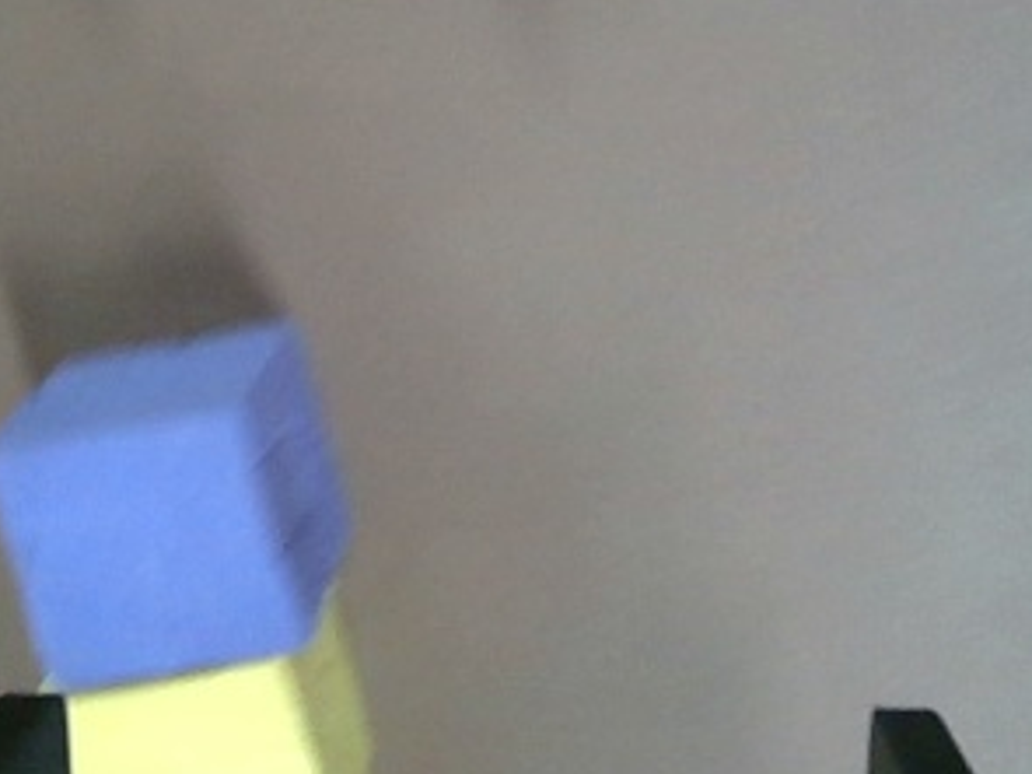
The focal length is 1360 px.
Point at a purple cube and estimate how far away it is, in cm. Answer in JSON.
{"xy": [159, 499], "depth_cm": 29.0}
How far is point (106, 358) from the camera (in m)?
0.34
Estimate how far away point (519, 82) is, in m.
0.31
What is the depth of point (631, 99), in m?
0.31
